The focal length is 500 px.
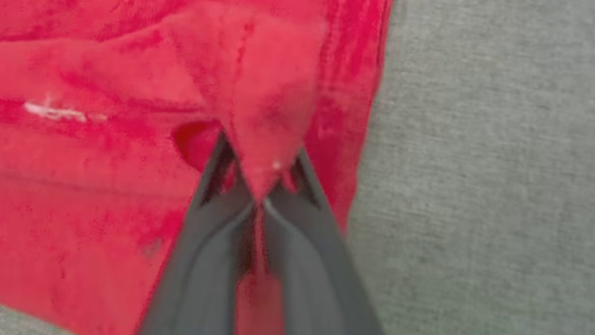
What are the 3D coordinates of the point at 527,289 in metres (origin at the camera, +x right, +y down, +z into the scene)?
(0.063, 0.033, 0.147)

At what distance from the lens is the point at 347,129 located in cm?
15.5

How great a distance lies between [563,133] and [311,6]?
87 mm

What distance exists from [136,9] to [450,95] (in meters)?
0.109

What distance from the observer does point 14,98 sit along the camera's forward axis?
158mm

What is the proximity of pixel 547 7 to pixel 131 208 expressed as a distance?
0.150m

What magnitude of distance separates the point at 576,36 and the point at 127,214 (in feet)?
0.503

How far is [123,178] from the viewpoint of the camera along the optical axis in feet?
0.495

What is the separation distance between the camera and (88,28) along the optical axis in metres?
0.164

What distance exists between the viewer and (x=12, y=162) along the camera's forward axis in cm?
15.5

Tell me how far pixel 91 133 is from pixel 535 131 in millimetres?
139

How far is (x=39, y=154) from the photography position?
0.508ft

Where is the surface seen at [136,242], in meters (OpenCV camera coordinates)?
(-0.049, 0.023, 0.150)

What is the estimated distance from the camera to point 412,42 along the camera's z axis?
0.163 m

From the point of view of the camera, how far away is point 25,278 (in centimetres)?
15.2

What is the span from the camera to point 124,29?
16.3cm

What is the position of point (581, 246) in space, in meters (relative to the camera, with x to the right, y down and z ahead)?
(0.079, 0.022, 0.149)

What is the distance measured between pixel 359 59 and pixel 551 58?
6.1cm
